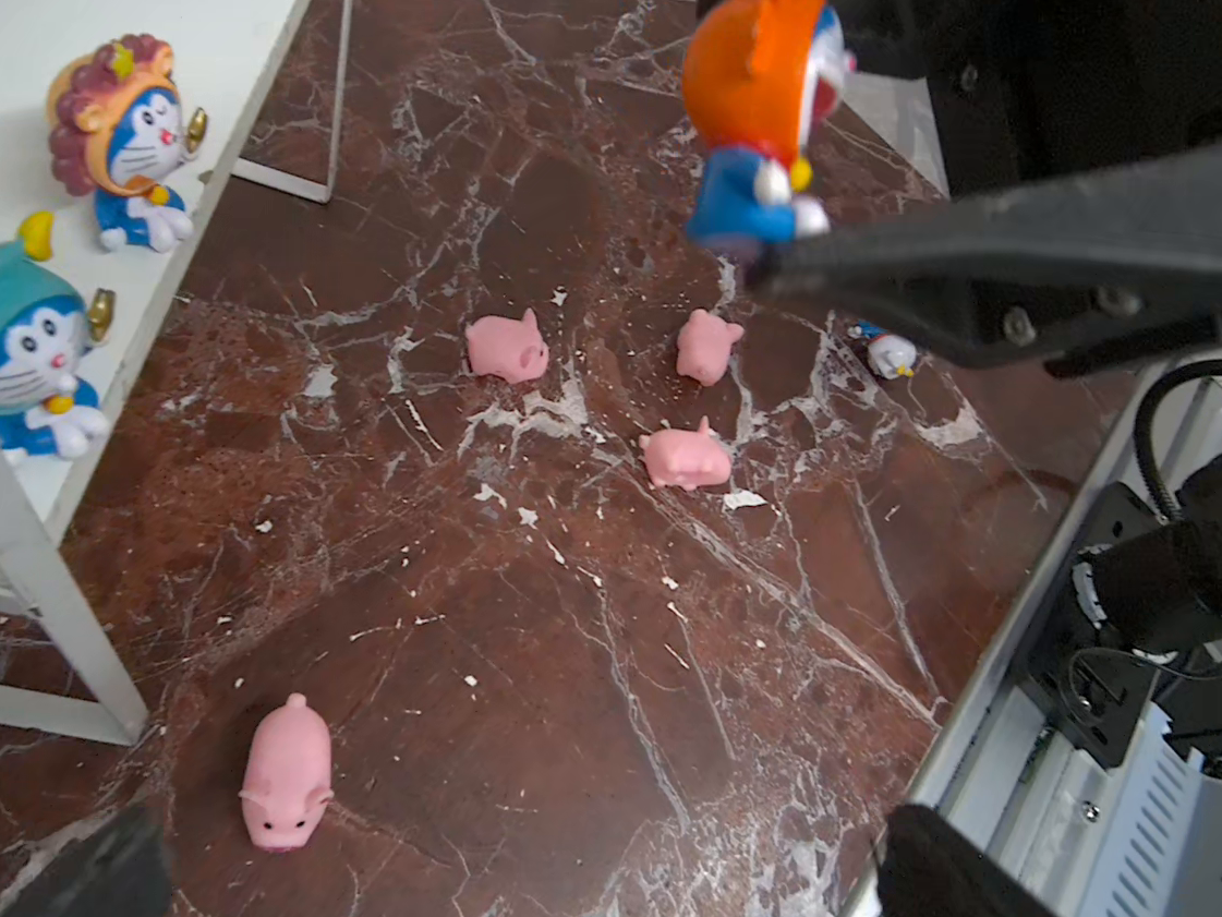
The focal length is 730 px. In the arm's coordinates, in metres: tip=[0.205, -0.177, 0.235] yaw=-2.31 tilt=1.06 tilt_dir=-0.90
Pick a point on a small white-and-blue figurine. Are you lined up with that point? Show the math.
Small white-and-blue figurine: at (10, 315)
Spot straight below the gripper: (349, 910)
Error right in the image: about -0.089 m
Error up in the image: about 0.081 m
Image right, in the arm's axes = (cos(yaw), sin(yaw)) = (cos(-2.31), sin(-2.31)) = (-0.674, -0.739)
Image up, in the arm's axes = (-sin(yaw), cos(yaw)) = (0.739, -0.674)
Move = error right * image right + error up * image up = -0.089 * (-0.674, -0.739) + 0.081 * (0.739, -0.674) = (0.120, 0.011) m
Target = tip + move = (0.205, -0.177) + (0.120, 0.011) = (0.325, -0.166) m
Length of the move = sqrt(0.120^2 + 0.011^2) = 0.121 m
Lined up (within 0.02 m)? 0.121 >= 0.02, so no
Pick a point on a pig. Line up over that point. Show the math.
Pig: at (286, 793)
Spot straight below the gripper: (349, 910)
Error right in the image: about -0.029 m
Error up in the image: about 0.033 m
Image right, in the arm's axes = (cos(yaw), sin(yaw)) = (cos(-2.31), sin(-2.31)) = (-0.674, -0.739)
Image up, in the arm's axes = (-sin(yaw), cos(yaw)) = (0.739, -0.674)
Move = error right * image right + error up * image up = -0.029 * (-0.674, -0.739) + 0.033 * (0.739, -0.674) = (0.044, -0.001) m
Target = tip + move = (0.205, -0.177) + (0.044, -0.001) = (0.249, -0.178) m
Length of the move = sqrt(0.044^2 + (-0.001)^2) = 0.044 m
Already lined up (within 0.02 m)? 0.044 >= 0.02, so no
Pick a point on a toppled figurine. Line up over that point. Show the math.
Toppled figurine: at (504, 342)
Spot straight below the gripper: (349, 910)
Error right in the image: about 0.051 m
Error up in the image: about 0.244 m
Image right, in the arm's axes = (cos(yaw), sin(yaw)) = (cos(-2.31), sin(-2.31)) = (-0.674, -0.739)
Image up, in the arm's axes = (-sin(yaw), cos(yaw)) = (0.739, -0.674)
Move = error right * image right + error up * image up = 0.051 * (-0.674, -0.739) + 0.244 * (0.739, -0.674) = (0.146, -0.202) m
Target = tip + move = (0.205, -0.177) + (0.146, -0.202) = (0.351, -0.379) m
Length of the move = sqrt(0.146^2 + (-0.202)^2) = 0.249 m
Already lined up (within 0.02 m)? 0.249 >= 0.02, so no
